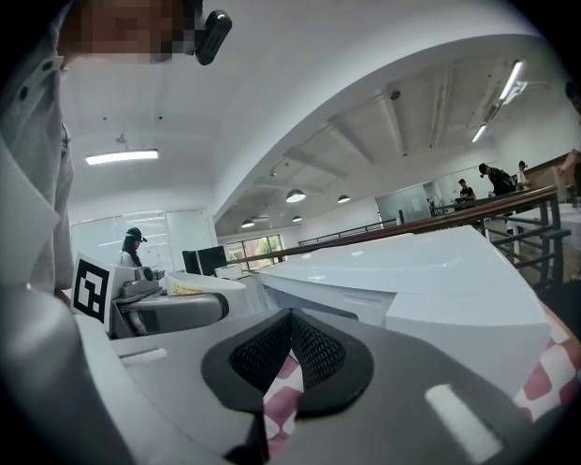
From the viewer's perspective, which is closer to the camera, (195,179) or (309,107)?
(309,107)

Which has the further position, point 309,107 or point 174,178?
point 174,178

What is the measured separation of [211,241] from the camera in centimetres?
316.1

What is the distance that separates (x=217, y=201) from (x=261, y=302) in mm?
3318

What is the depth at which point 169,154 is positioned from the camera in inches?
97.99

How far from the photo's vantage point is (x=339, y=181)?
228.75 inches

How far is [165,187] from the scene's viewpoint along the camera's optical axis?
263.5cm

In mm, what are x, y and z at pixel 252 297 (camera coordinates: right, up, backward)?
(-102, -171, -349)

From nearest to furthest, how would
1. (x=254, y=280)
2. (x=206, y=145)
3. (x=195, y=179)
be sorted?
(x=254, y=280) < (x=206, y=145) < (x=195, y=179)

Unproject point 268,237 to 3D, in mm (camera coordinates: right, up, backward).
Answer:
(-976, -204, -6088)

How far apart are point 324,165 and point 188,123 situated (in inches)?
171.33

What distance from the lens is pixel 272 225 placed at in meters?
5.790

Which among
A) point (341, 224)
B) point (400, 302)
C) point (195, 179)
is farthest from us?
point (341, 224)

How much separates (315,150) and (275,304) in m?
4.720

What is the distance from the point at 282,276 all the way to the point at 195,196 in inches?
149.47

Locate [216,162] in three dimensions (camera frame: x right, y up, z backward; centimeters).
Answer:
(-174.0, 166.1, -293.6)

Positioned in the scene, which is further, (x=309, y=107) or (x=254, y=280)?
(x=309, y=107)

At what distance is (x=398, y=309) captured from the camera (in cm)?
7.1

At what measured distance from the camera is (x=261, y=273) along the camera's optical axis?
338 mm

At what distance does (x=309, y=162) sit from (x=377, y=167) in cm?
278.5

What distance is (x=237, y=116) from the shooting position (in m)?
2.058

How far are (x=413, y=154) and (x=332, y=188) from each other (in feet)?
11.218

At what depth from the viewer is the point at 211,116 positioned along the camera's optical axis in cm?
213.1
